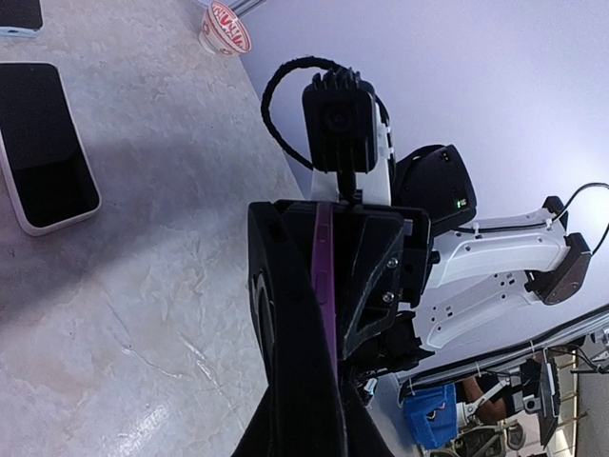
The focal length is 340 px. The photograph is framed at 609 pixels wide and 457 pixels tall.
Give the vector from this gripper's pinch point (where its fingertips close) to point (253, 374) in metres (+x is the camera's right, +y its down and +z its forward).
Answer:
(-0.058, 0.109, 0.249)

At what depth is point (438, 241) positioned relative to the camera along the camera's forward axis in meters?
0.300

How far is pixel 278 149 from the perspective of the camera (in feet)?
2.119

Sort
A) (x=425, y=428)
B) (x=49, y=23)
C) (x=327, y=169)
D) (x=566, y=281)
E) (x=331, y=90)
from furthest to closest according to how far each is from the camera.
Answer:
(x=425, y=428), (x=566, y=281), (x=49, y=23), (x=327, y=169), (x=331, y=90)

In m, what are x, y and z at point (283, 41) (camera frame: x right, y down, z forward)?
(-0.052, -0.430, 0.688)

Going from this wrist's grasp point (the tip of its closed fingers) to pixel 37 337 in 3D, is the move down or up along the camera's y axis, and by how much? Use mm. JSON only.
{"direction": "down", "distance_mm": 20}

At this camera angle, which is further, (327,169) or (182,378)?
(182,378)

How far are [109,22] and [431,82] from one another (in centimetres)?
58.4

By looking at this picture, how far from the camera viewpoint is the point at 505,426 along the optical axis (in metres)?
1.964

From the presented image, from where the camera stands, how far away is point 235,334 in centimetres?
34.5

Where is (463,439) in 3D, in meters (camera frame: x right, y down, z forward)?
(1.279, 1.698, 2.141)

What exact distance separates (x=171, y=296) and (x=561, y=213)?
0.437 m

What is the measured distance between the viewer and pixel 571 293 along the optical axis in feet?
1.169

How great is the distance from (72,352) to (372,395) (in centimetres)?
55.4

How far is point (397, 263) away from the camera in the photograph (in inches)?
6.88

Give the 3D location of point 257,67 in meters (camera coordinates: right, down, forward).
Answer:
(-0.113, -0.379, 0.722)

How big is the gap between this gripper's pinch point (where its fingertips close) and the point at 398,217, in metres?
0.115

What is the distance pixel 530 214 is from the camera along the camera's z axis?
32.6 centimetres

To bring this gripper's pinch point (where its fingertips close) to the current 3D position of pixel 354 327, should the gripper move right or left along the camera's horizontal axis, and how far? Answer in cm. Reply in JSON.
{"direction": "right", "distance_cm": 2.1}

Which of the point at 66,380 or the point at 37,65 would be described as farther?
the point at 37,65

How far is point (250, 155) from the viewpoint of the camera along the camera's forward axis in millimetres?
530

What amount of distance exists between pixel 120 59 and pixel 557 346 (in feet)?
3.318

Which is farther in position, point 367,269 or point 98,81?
point 98,81

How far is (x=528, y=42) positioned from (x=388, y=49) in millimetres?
308

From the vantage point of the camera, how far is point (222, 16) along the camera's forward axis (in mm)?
523

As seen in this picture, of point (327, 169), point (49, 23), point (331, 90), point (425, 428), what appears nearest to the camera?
point (331, 90)

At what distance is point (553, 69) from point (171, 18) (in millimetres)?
736
